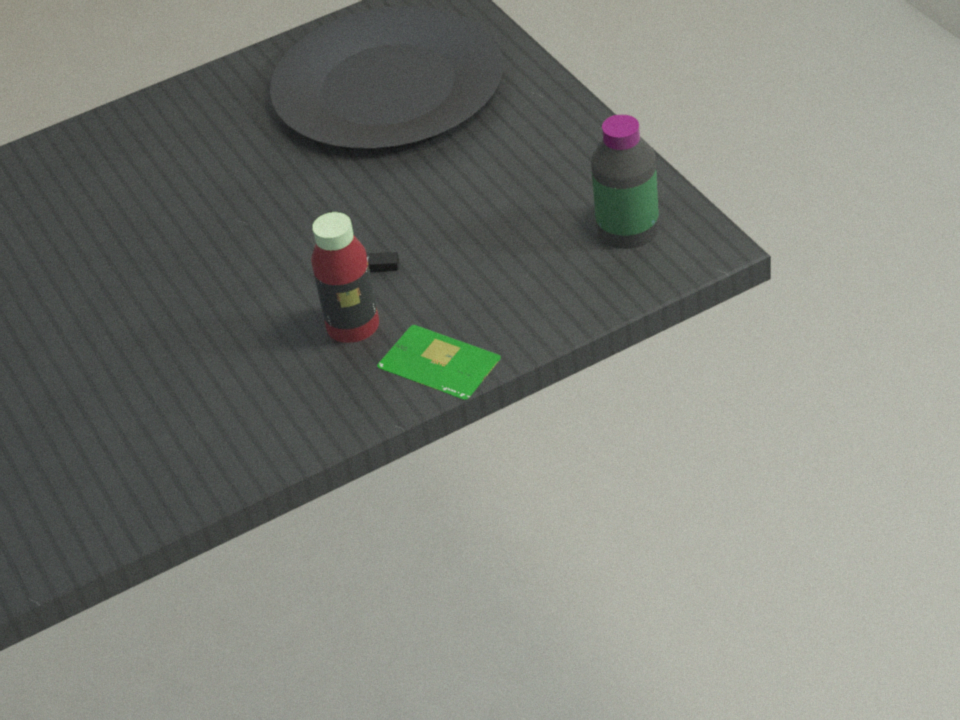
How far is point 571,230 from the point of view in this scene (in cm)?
161.7

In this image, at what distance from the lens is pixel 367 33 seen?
1.840 meters

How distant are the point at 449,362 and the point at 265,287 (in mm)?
191

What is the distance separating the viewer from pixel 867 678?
2360mm

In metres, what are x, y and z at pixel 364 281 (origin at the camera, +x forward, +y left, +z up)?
(1.515, 0.092, 0.062)

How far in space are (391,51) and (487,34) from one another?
94 millimetres

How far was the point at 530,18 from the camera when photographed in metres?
3.447

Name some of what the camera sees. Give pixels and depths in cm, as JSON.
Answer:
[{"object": "card", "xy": [439, 362], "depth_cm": 151.9}, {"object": "bottle", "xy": [624, 185], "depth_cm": 154.5}]

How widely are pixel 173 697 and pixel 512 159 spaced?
41.86 inches

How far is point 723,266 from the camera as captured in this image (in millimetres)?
1565

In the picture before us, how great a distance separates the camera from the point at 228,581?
2.581m

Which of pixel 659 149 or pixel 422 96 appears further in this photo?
pixel 659 149

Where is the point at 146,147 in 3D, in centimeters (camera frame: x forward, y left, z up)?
(176.5, 30.9, 19.7)

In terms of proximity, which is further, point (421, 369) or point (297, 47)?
point (297, 47)

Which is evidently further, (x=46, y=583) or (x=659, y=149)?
(x=659, y=149)

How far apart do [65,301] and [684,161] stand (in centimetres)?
166.4

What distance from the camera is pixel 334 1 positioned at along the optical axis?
11.660ft

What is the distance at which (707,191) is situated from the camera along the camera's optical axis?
10.013 ft
